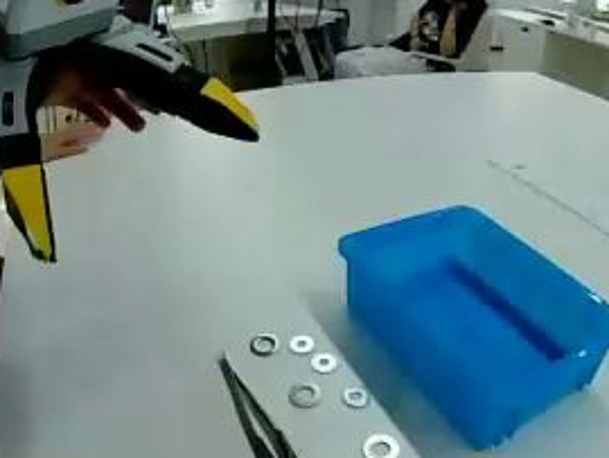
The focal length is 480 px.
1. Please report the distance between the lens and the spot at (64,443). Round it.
0.24 metres
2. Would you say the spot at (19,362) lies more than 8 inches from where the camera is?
yep
